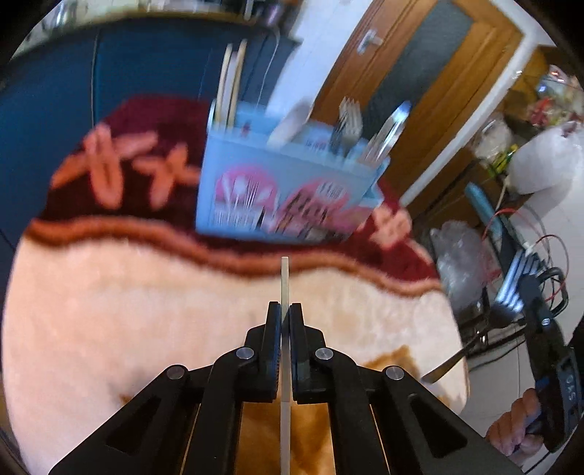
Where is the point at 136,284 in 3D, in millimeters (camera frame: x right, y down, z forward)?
(-122, 28, 152)

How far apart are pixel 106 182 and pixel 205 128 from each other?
0.181 metres

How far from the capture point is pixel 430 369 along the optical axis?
214 millimetres

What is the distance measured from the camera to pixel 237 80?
0.144 metres

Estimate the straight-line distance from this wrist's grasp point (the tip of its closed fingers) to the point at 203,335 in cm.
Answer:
7.5

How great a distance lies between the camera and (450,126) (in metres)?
0.967

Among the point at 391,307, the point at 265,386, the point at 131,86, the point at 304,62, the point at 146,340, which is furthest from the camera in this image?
the point at 304,62

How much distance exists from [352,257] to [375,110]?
4.185 feet

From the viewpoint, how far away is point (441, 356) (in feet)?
0.767

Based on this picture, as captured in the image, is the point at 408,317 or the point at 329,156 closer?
the point at 329,156

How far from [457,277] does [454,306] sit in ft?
0.217

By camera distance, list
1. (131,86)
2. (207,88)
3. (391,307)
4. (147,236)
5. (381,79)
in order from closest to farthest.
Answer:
(147,236)
(391,307)
(131,86)
(207,88)
(381,79)

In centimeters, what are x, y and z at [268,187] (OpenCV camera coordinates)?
(-1.5, -5.0, 17.6)

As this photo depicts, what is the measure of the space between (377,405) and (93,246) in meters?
0.232

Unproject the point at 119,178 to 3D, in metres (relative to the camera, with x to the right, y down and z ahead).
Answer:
(-0.192, -0.082, 0.196)

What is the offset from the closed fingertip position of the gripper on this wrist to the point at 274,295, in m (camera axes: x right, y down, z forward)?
(-0.011, 0.006, 0.067)

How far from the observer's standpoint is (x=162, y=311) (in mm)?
152

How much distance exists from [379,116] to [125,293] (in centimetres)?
146.7

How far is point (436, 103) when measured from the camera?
0.912 meters

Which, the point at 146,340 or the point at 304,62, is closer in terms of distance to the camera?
the point at 146,340

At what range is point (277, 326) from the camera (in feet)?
0.332

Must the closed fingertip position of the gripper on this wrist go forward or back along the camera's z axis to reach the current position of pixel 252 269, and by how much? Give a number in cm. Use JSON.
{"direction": "forward", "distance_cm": 7.5}

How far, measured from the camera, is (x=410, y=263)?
309mm

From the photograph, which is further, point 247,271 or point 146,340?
point 247,271

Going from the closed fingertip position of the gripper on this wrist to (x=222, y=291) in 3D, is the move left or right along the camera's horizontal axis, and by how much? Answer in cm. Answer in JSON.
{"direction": "left", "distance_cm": 5.3}

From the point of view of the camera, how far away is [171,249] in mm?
182

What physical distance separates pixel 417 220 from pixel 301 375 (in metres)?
0.719
